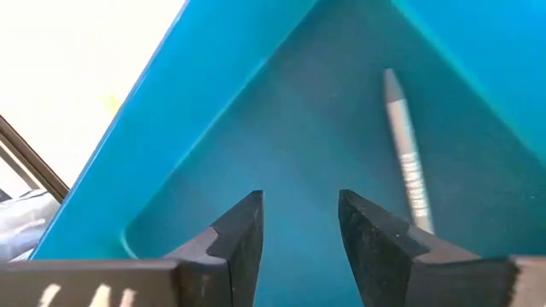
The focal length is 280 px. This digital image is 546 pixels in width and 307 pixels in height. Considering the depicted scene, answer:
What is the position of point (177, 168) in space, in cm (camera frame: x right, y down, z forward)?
(-6.4, 0.9, 17.4)

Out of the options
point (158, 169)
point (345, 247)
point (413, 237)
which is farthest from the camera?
point (158, 169)

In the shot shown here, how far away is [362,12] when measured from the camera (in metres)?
0.12

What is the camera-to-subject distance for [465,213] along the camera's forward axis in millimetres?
130

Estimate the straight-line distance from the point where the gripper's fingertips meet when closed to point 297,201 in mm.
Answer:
47

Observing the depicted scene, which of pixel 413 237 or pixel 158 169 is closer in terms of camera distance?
pixel 413 237

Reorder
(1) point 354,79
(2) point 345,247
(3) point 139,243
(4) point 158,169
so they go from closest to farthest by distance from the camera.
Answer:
(2) point 345,247, (1) point 354,79, (4) point 158,169, (3) point 139,243

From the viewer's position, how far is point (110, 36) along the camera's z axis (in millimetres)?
162

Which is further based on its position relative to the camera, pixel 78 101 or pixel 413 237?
pixel 78 101

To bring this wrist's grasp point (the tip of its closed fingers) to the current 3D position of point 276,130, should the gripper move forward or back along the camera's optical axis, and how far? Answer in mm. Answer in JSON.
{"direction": "forward", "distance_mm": 38}

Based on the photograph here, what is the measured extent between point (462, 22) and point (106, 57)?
0.617ft

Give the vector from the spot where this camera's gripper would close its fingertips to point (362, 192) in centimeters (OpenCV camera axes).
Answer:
(3.2, 0.1, 3.3)

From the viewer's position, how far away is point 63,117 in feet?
0.63

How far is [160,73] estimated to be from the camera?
9.0 centimetres

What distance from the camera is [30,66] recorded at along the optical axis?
0.19 metres

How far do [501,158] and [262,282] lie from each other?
0.15 meters

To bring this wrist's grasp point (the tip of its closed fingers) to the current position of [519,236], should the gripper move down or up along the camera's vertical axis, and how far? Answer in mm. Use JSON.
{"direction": "down", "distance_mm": 19}

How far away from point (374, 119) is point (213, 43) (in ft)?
0.26

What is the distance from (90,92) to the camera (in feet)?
0.59

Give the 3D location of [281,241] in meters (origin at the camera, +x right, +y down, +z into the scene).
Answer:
(0.001, 0.053, 0.167)

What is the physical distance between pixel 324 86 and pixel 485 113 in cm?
6.9

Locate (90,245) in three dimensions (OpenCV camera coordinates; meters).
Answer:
(-0.127, 0.061, 0.183)

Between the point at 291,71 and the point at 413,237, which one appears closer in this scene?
the point at 413,237

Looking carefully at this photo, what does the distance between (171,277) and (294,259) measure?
0.14 m

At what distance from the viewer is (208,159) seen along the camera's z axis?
165mm

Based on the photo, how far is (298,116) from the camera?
14.1cm

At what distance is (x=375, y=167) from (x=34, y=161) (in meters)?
0.25
